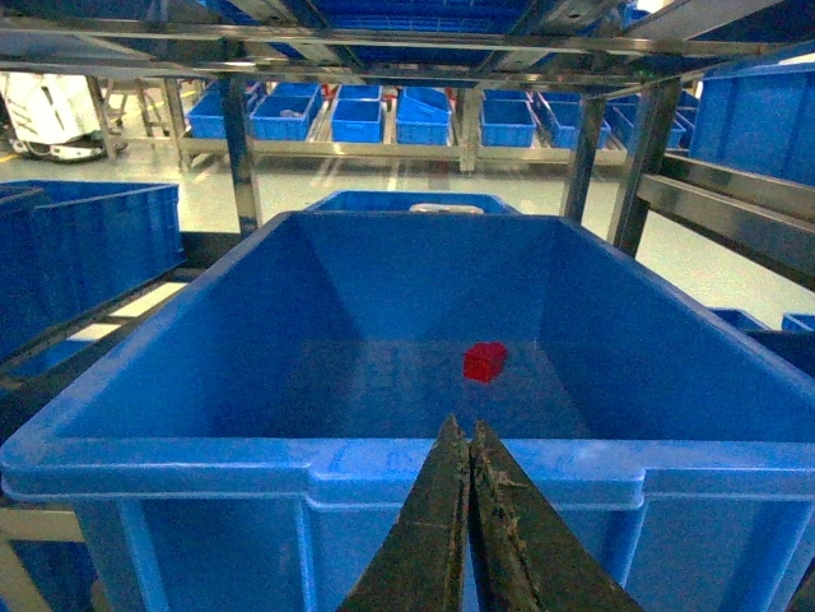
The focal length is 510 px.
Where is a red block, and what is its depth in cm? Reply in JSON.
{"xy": [485, 360], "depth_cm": 57.4}
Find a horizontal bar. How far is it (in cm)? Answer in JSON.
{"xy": [773, 239], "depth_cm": 58.7}
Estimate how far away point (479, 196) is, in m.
1.036
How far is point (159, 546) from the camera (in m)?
0.197
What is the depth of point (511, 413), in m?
0.527
